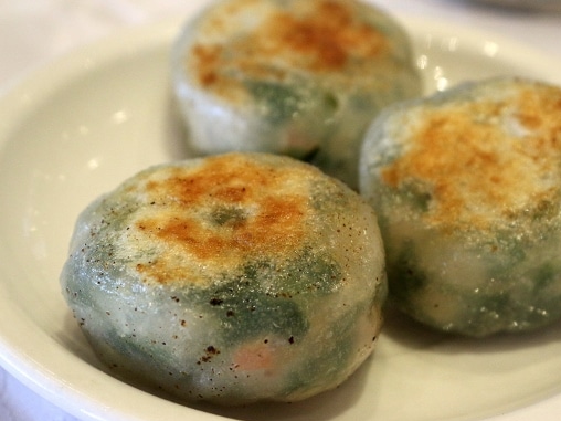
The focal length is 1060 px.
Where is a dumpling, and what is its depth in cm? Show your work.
Position in the image: (229, 280)
Endpoints: (63, 273), (383, 284)
Size in the image = sqrt((383 - 63)^2 + (284 - 273)^2) = 320 px
Physical size ≈ 5.4 cm
Depth = focal length * physical size / size in the image = 1060 * 5.4 / 320 = 17.9 cm
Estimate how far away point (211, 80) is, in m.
0.23
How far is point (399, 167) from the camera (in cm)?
20.6
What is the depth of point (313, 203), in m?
0.19
